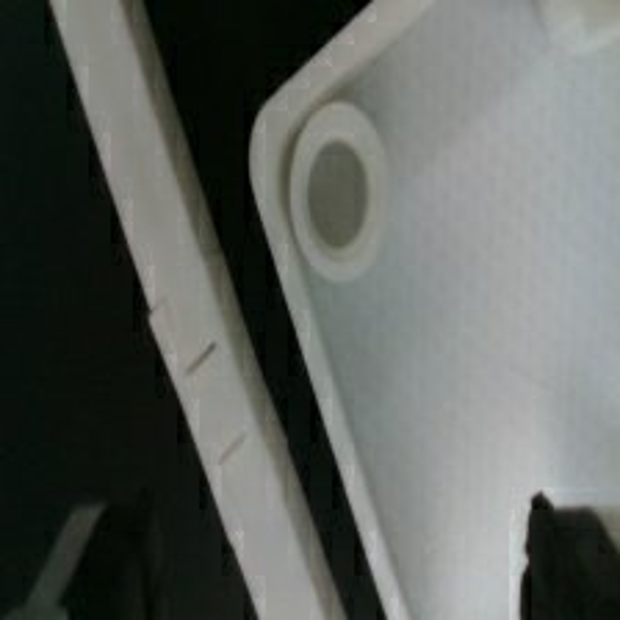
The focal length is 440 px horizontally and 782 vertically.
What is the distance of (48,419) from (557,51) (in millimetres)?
207

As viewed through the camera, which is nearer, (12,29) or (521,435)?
(12,29)

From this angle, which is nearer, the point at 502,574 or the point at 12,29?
the point at 12,29

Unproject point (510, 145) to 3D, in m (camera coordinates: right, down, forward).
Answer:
(0.076, -0.035, 0.169)

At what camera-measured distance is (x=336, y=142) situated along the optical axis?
0.16m

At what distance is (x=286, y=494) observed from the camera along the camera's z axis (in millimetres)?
164

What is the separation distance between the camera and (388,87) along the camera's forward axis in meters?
0.16

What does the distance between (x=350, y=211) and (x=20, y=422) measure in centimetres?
13.0

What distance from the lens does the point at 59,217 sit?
158mm

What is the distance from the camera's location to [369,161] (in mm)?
162

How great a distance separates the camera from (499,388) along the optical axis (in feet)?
0.57

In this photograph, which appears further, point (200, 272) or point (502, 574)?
point (502, 574)

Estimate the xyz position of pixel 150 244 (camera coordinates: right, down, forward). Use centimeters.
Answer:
(-5.6, -1.2, 15.0)

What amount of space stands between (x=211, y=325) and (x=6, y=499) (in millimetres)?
88

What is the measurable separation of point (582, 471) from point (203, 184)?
0.17 meters

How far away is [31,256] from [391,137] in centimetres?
13.4

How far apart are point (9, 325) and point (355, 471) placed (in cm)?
13.1

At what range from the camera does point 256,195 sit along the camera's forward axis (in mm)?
157

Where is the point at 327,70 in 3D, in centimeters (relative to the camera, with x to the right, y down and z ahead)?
(0.5, -4.7, 15.5)

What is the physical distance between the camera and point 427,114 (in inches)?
6.51

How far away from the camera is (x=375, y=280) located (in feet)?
0.55
